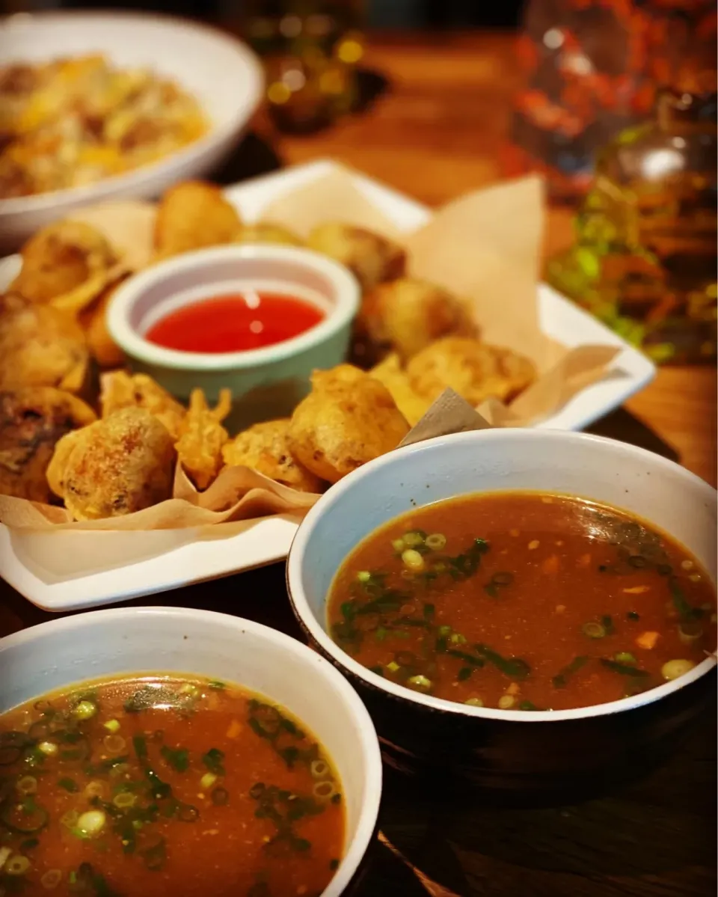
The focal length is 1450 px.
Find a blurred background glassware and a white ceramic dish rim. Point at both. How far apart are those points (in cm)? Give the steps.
Blurred background glassware: pixel (654, 230), depth ~ 55.9 cm
White ceramic dish rim: pixel (231, 358), depth ~ 51.3 cm
Gap in the image plane ~ 16.8 cm
Depth gap = 55.9 - 51.3 = 4.6 cm
Distance = sqrt(gap in the image plane**2 + depth gap**2) = sqrt(16.8**2 + 4.6**2) = 17.4 cm
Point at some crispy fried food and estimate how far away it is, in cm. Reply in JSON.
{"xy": [470, 370], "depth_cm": 51.4}
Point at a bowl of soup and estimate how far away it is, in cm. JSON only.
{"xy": [516, 601], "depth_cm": 41.0}
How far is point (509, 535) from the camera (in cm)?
42.9
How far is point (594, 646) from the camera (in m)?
0.398
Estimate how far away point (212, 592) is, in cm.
46.3
